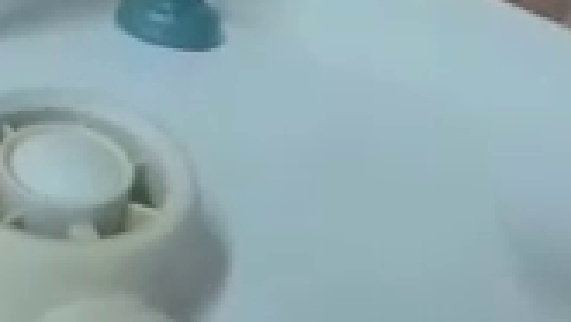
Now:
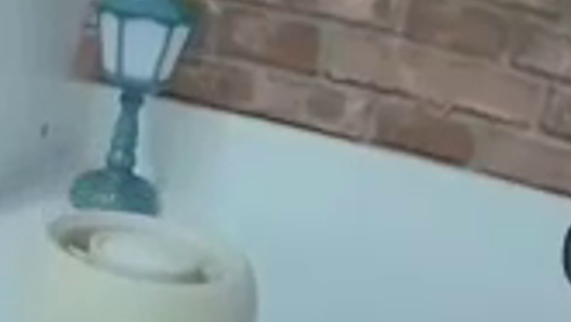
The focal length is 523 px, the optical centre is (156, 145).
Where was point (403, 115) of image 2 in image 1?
out of view
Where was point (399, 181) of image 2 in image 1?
[492, 31]
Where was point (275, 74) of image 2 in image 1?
out of view
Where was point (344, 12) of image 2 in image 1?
out of view
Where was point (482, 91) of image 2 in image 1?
out of view
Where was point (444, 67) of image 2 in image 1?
out of view
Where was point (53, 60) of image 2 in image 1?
out of view
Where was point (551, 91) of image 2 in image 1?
out of view
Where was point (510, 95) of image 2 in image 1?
out of view
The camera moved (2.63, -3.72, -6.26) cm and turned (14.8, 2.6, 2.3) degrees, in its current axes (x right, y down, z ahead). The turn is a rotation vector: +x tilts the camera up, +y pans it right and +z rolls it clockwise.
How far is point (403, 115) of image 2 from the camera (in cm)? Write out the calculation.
Match in image 1: out of view, so can't triangulate
Depth ≈ 54.1 cm
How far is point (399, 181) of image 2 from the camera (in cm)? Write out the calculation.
Match in image 1: (492, 31)
Lens distortion: too large to triangulate
Depth ≈ 47.9 cm
